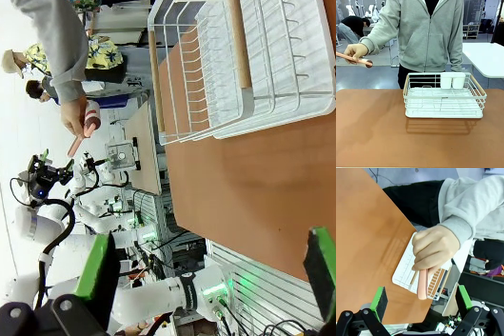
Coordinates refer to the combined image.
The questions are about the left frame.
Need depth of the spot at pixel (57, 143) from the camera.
390.8 cm

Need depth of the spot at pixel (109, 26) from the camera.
388.0 cm

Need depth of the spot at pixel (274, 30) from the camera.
52.0 cm

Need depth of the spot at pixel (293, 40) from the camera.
48.1 cm

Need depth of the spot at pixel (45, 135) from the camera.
387.4 cm

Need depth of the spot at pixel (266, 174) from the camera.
63.3 cm

